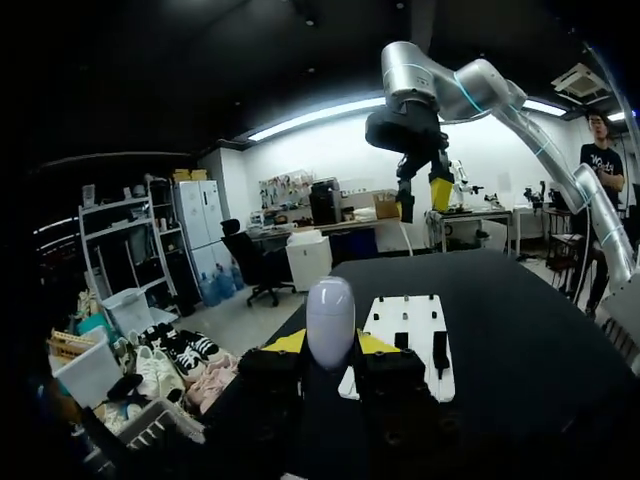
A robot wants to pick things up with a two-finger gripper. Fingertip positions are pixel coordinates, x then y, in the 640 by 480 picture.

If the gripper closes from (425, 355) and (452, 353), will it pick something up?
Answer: Yes

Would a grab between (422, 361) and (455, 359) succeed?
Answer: Yes

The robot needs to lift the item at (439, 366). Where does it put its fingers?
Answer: [[425, 361], [452, 359]]

